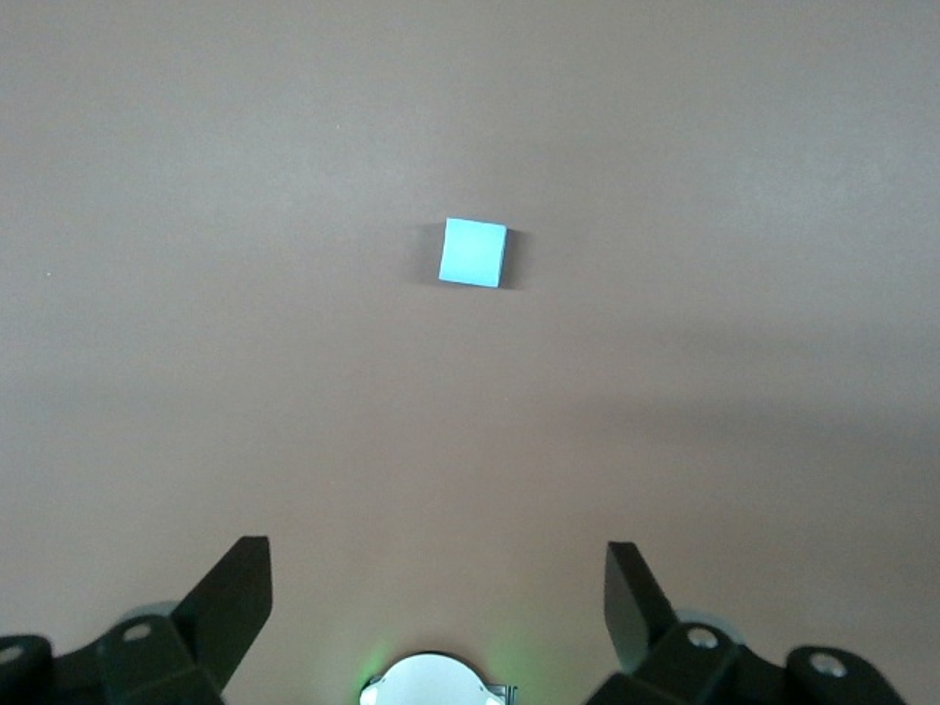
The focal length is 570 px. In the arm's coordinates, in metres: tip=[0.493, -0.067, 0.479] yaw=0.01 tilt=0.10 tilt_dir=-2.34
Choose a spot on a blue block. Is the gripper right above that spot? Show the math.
Blue block: pixel (473, 250)
Going straight down, the gripper lands at: (496, 345)
Gap right in the image ~ -0.018 m
Gap up in the image ~ 0.104 m
Image right, in the arm's axes = (cos(yaw), sin(yaw)) = (cos(0.01), sin(0.01)) = (1.000, 0.010)
Image up, in the arm's axes = (-sin(yaw), cos(yaw)) = (-0.010, 1.000)
Move = gap right * image right + gap up * image up = -0.018 * (1.000, 0.010) + 0.104 * (-0.010, 1.000) = (-0.019, 0.104) m
Target = tip + move = (0.493, -0.067) + (-0.019, 0.104) = (0.474, 0.037) m
Distance to move = sqrt((-0.019)**2 + 0.104**2) = 0.106 m
Lined up (within 0.02 m)? 0.106 >= 0.02, so no
